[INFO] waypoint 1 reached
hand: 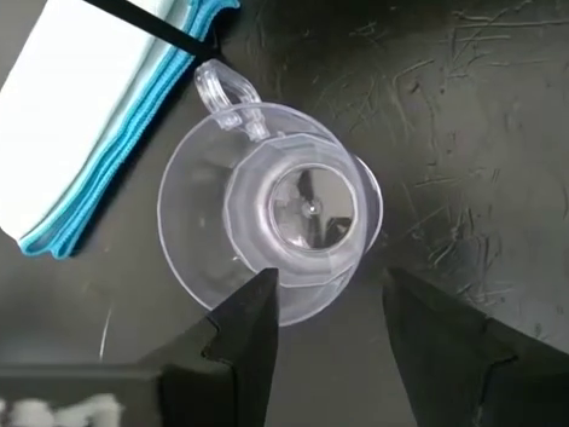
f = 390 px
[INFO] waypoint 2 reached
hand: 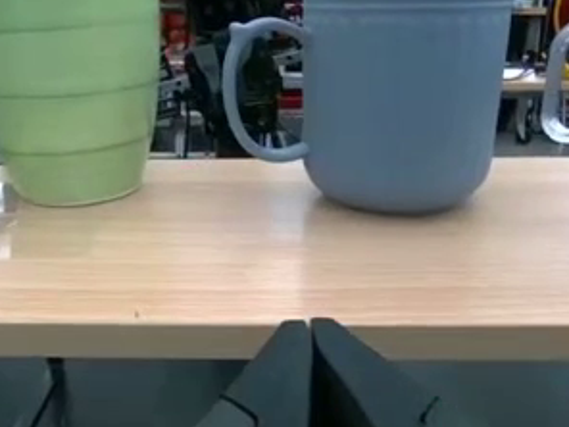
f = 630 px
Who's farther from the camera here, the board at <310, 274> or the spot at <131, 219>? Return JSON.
{"value": "spot at <131, 219>"}
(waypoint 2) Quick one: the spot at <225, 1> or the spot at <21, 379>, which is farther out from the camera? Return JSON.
{"value": "spot at <225, 1>"}
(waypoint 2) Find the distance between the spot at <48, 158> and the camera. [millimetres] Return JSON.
{"value_mm": 272}
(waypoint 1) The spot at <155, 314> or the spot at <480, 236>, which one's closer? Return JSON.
{"value": "spot at <480, 236>"}
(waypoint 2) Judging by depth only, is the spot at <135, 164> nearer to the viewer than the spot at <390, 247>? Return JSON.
{"value": false}
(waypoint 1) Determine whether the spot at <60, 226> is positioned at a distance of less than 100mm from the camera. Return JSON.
{"value": false}
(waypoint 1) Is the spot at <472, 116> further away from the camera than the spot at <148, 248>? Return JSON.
{"value": false}
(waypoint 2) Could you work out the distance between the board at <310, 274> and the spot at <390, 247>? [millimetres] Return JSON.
{"value_mm": 40}
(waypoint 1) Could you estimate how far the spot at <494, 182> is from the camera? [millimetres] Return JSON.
{"value_mm": 185}
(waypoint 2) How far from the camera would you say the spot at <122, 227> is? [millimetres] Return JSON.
{"value_mm": 260}
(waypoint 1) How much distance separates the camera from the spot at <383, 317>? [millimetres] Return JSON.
{"value_mm": 204}
